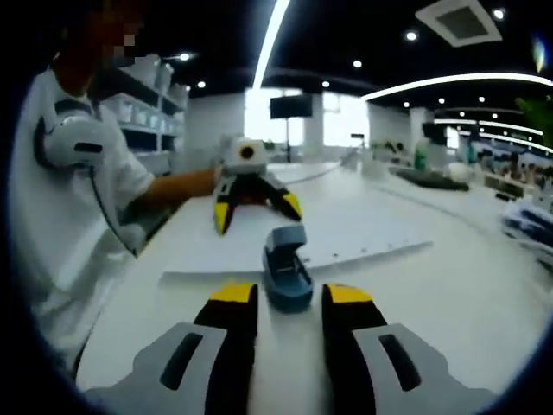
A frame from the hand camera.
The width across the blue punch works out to 0.029 m.
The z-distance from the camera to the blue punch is 0.116 m.
